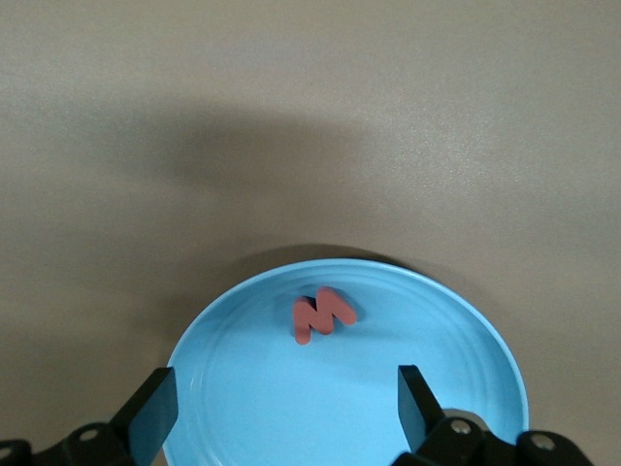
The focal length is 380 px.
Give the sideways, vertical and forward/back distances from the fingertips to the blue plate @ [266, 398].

left: 1.6 cm, down: 4.4 cm, forward: 5.4 cm

